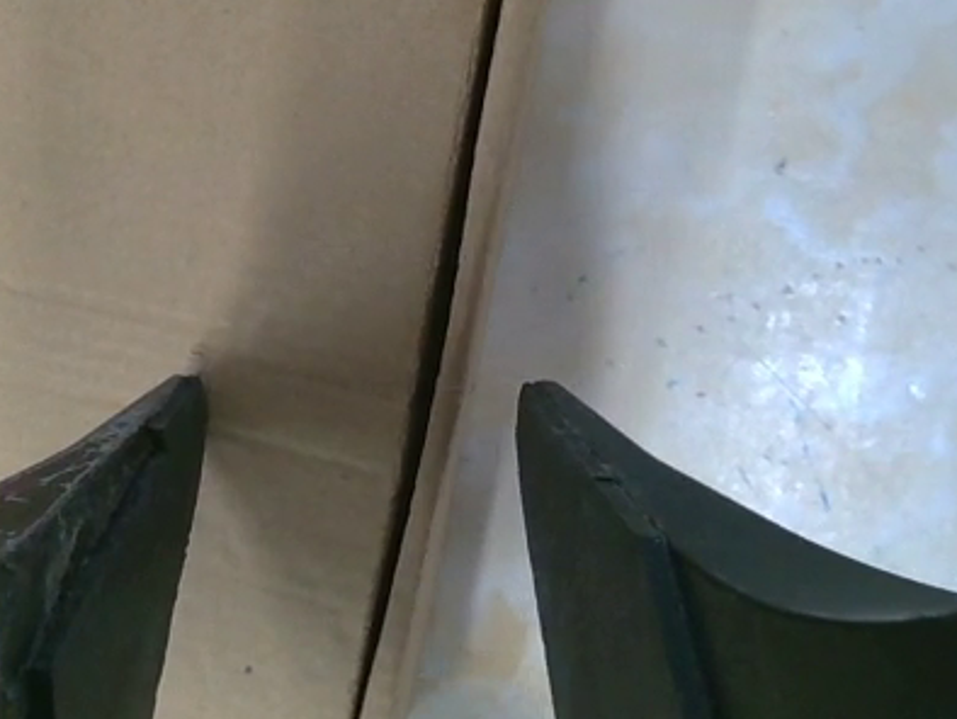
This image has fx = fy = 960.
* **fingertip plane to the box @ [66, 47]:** 4.5 centimetres
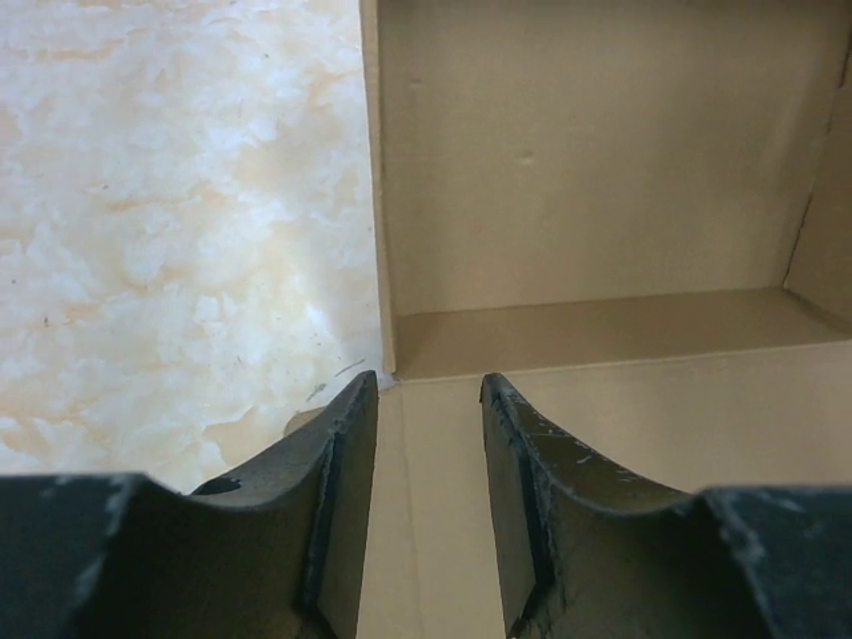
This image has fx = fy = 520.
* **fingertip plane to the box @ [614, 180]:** 16.6 centimetres
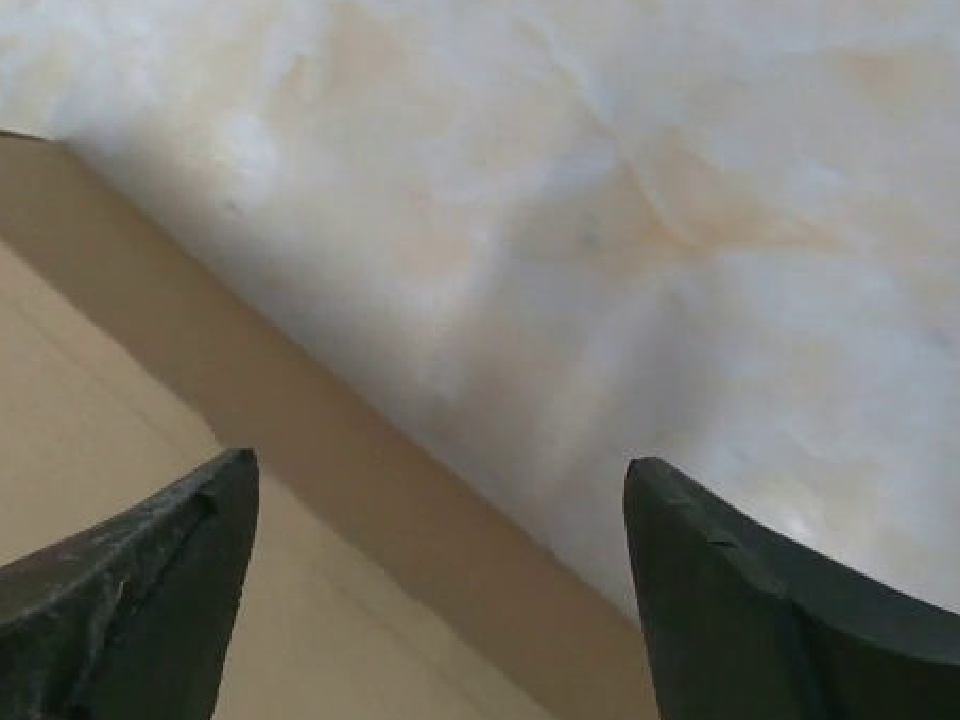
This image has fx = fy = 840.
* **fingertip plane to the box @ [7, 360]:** 4.0 centimetres
